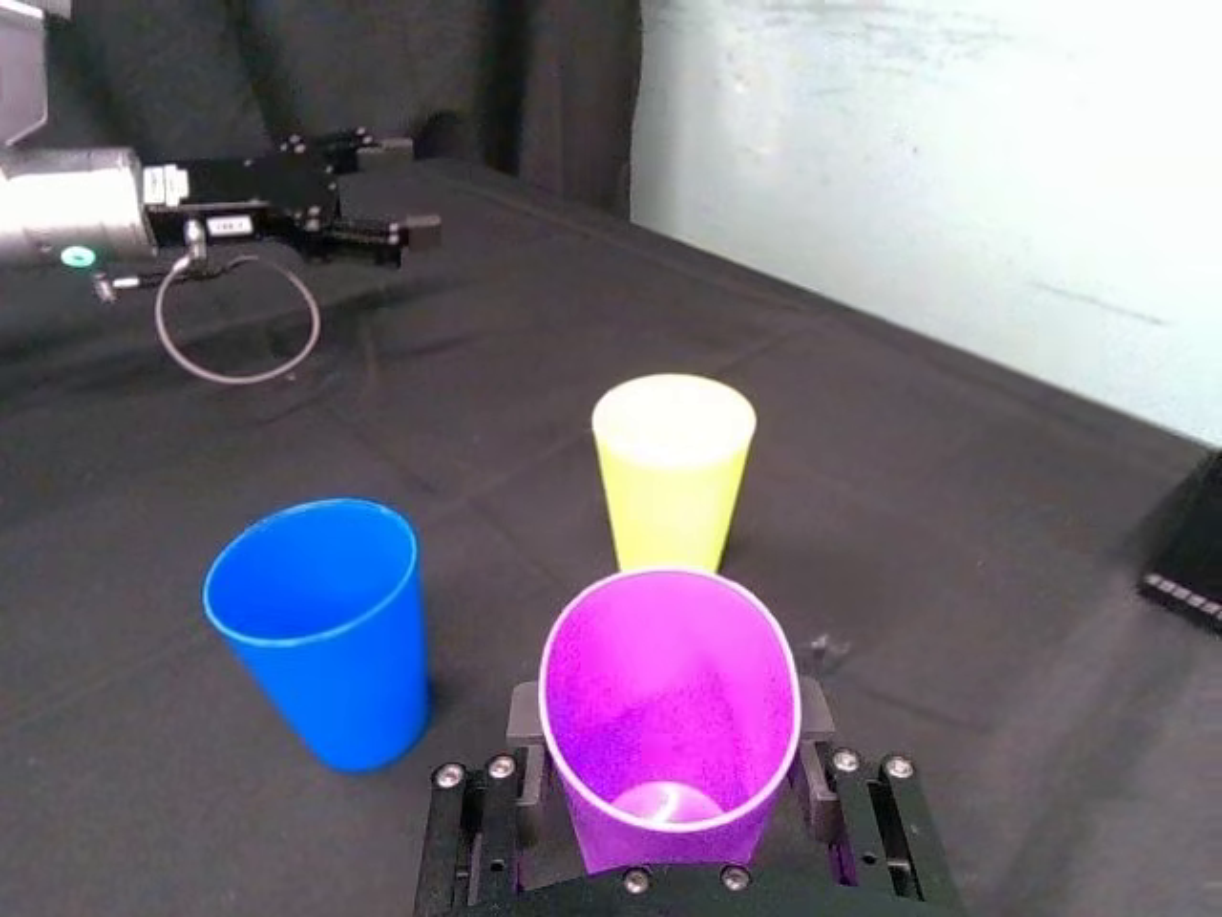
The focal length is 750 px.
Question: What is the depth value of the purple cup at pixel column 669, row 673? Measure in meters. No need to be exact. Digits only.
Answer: 0.19

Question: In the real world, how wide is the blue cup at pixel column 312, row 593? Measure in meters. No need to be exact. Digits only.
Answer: 0.06

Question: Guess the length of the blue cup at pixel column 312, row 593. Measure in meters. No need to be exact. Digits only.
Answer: 0.09

